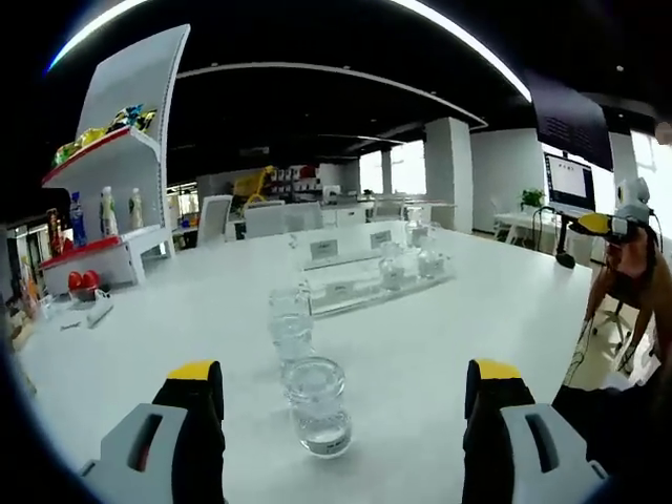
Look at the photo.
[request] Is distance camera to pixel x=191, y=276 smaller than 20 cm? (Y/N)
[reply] N
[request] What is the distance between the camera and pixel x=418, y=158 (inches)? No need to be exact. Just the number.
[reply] 211
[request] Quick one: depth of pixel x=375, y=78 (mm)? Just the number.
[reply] 2428
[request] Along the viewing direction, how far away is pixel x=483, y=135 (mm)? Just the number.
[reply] 4020
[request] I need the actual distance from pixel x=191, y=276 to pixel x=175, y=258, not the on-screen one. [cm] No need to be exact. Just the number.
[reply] 38
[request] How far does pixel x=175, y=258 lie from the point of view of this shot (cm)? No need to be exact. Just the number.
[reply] 80
